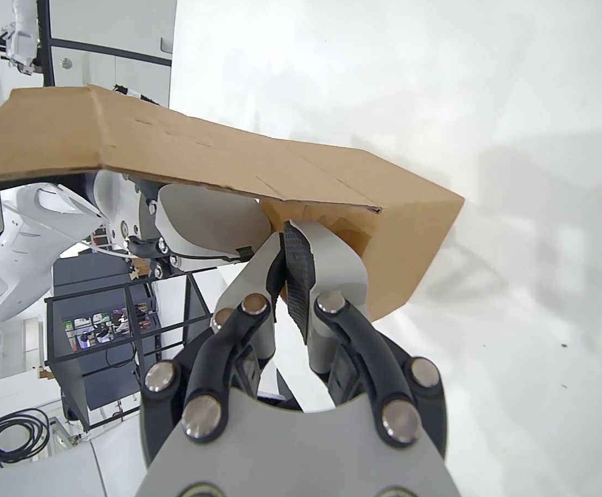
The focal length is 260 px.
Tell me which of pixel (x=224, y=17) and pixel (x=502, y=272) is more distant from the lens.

pixel (x=224, y=17)

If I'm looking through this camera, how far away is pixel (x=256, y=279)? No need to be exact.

about 96 mm

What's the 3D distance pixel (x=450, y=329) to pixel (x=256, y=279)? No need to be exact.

about 135 mm

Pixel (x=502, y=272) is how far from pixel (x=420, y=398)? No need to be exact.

about 111 mm

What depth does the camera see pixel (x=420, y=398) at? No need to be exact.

about 62 mm

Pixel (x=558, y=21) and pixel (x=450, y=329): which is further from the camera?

pixel (x=450, y=329)

